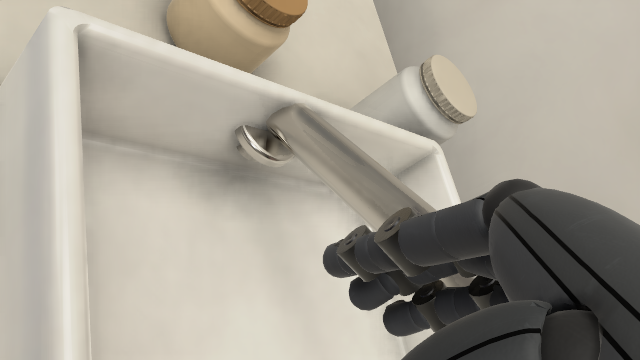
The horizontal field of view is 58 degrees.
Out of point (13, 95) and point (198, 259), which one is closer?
point (13, 95)

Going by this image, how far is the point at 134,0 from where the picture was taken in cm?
47.2

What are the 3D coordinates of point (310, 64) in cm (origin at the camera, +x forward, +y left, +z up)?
(61.5, 1.0, 12.2)

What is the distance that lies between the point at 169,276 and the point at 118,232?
0.130 ft

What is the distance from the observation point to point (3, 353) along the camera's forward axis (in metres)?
0.236

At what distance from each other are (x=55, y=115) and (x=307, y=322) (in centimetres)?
23.0

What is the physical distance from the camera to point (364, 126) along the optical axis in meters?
0.416

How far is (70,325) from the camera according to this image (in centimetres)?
20.6

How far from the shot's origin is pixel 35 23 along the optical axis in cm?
39.4

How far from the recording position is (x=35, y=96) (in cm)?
26.0

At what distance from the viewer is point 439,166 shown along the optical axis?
0.470 metres

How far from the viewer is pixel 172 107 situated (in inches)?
13.54

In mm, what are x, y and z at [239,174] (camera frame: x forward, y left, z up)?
(427, 59, 4)

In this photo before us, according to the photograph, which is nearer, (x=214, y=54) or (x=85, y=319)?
(x=85, y=319)

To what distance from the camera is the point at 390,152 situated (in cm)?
45.8

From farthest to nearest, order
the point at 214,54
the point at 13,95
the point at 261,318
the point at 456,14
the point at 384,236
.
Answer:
the point at 456,14 > the point at 214,54 > the point at 261,318 > the point at 13,95 > the point at 384,236

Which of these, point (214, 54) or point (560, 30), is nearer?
point (214, 54)

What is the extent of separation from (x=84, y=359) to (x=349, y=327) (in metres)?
0.257

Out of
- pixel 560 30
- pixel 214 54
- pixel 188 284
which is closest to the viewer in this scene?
pixel 188 284

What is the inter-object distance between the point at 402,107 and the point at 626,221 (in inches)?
16.42

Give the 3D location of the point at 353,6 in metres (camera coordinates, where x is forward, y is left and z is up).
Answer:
(0.754, -0.043, 0.225)

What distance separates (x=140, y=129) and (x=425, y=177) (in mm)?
232

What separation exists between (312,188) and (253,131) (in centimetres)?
11.2
